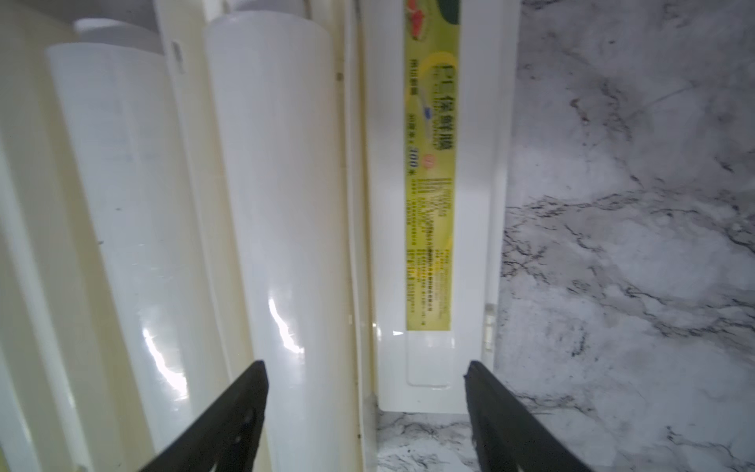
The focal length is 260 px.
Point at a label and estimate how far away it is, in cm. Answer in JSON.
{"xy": [431, 32], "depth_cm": 13.6}
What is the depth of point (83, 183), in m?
0.141
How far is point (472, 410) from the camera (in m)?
0.090
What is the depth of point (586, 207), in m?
0.184
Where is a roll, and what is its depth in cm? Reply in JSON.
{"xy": [268, 50], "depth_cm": 11.8}
